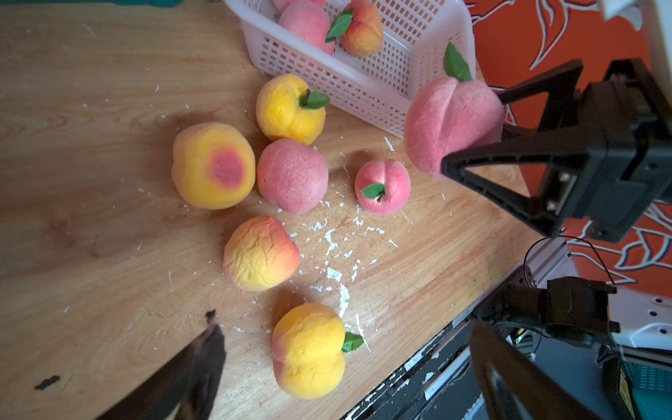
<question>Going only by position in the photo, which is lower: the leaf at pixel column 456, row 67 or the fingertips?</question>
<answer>the fingertips</answer>
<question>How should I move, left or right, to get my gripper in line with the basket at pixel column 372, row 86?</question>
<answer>right</answer>
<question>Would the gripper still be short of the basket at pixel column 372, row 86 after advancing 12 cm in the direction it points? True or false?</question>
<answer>true</answer>
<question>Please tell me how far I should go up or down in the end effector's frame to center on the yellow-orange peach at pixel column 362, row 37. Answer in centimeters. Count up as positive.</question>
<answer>13.7</answer>
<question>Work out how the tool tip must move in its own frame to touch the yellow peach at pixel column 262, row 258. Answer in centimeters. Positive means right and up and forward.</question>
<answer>-7.0, -5.1, 10.8</answer>
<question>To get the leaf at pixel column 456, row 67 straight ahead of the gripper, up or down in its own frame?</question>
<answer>up</answer>
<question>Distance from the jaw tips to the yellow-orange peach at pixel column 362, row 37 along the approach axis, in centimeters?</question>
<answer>35.9</answer>
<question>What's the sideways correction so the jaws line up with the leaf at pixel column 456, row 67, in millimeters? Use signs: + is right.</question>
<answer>96</answer>
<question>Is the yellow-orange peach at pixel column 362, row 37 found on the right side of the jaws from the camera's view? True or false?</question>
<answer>true</answer>
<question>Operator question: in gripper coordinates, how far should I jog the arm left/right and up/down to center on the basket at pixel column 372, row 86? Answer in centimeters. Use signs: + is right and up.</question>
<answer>3.7, 7.8</answer>
